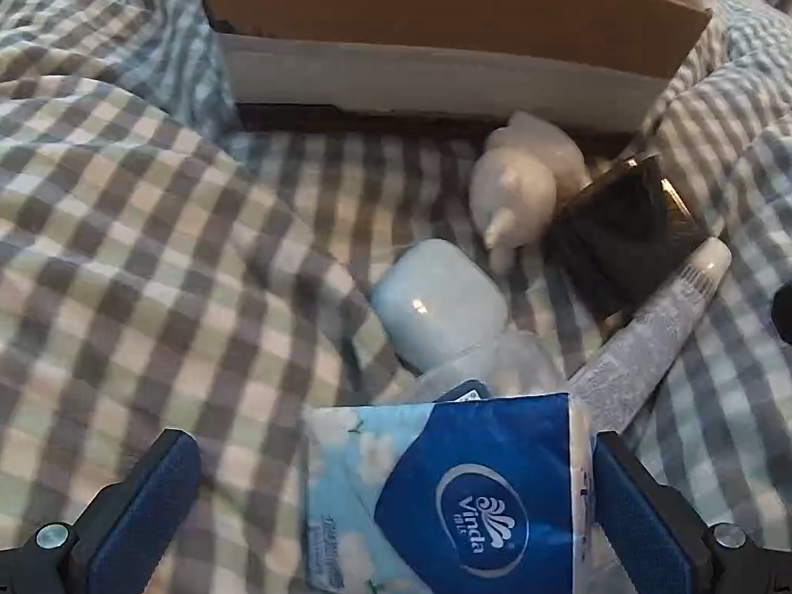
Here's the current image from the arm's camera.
Question: The camera defines the axes x right, y down, z forward. What's the position of the white figurine relative to it in mm?
Answer: (55, -49, 185)

Question: What is the camera-relative position of the tube, in mm, with the axes x right, y down, z forward?
Answer: (107, 14, 170)

Question: Tell me the coordinates of the blue tissue pack in the camera's frame of reference, where the axes are x right, y down, z forward, in mm.
Answer: (12, 43, 96)

